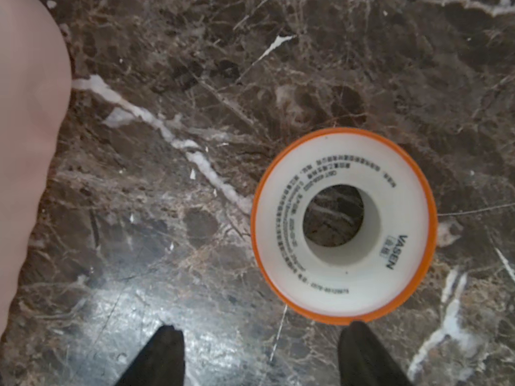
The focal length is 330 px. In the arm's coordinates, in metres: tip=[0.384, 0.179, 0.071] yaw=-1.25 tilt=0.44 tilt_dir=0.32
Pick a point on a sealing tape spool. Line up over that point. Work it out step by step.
Sealing tape spool: pixel (349, 282)
Where the gripper would land: (262, 289)
Gap right in the picture ≈ 0.034 m
Gap up in the picture ≈ 0.002 m
Picture right, in the arm's axes = (cos(yaw), sin(yaw)) = (cos(-1.25), sin(-1.25)) = (0.315, -0.949)
Picture up, in the arm's axes = (-sin(yaw), cos(yaw)) = (0.949, 0.315)
Move = gap right × picture right + gap up × picture up = 0.034 × (0.315, -0.949) + 0.002 × (0.949, 0.315) = (0.013, -0.032) m
Goal = tip + move = (0.384, 0.179) + (0.013, -0.032) = (0.397, 0.147) m
Length of the move = √(0.013² + (-0.032)²) = 0.035 m
Lined up before the move (within 0.02 m)? 0.035 ≥ 0.02, so no
